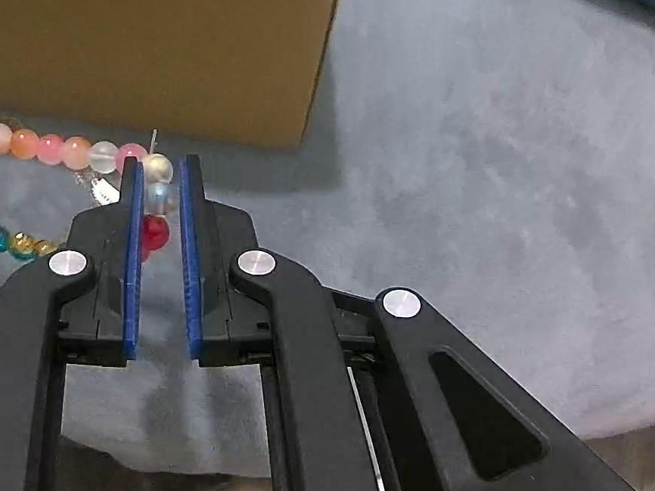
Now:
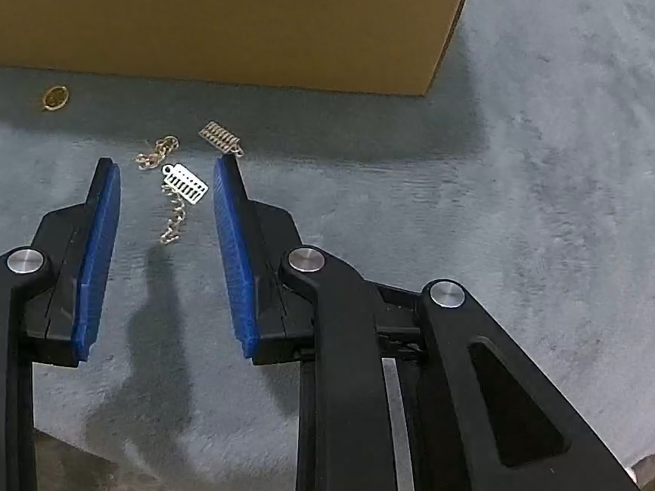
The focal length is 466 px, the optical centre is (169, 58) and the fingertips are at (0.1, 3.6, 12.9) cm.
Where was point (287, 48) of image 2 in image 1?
[185, 105]
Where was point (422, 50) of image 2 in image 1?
[291, 116]
